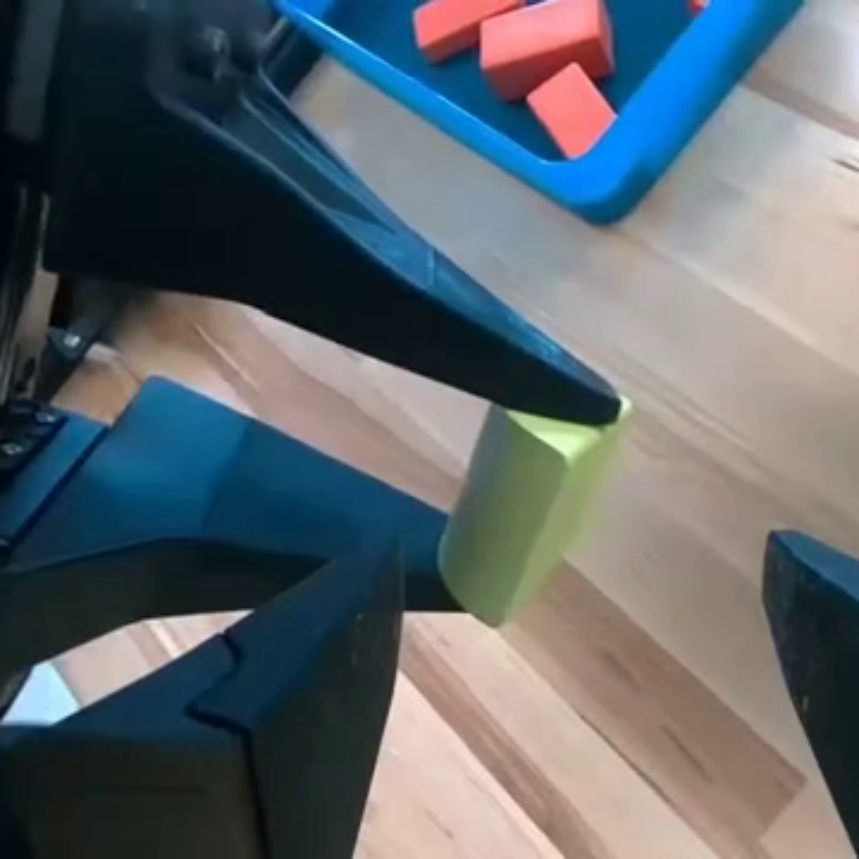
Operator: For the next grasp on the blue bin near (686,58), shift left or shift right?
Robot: right
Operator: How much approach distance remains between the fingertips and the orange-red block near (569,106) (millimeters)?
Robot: 295 mm
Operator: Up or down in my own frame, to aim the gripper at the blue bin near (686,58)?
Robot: up
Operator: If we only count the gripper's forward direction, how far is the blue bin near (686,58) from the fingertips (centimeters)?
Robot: 25 cm
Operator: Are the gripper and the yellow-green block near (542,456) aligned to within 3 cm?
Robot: yes
